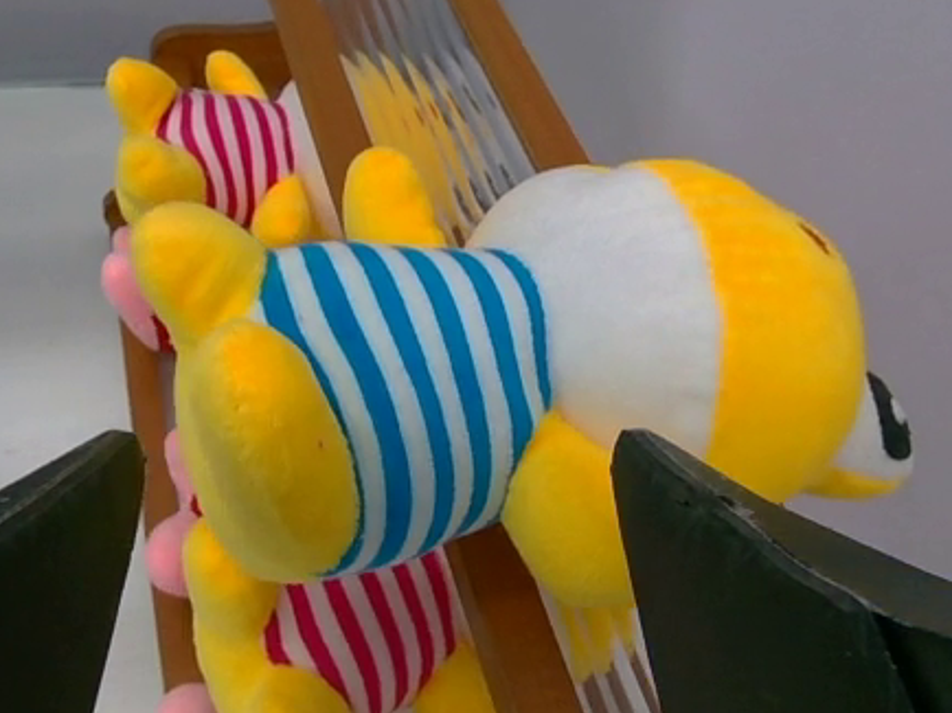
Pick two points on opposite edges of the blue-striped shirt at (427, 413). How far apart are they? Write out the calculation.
Actual size ~ 6.6 cm
Edges: (378, 247), (463, 531)
Size in pixels = sqrt((463 - 378)**2 + (531 - 247)**2) = 296 px
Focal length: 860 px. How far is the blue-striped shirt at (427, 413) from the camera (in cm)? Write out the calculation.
Depth = focal length * actual size / size in pixels = 860 * 6.6 / 296 = 19.2 cm
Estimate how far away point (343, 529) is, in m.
0.171
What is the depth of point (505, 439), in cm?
18.8
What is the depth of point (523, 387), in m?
0.190
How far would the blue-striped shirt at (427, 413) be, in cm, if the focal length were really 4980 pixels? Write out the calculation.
Depth = focal length * actual size / size in pixels = 4980 * 6.6 / 296 = 111.0 cm
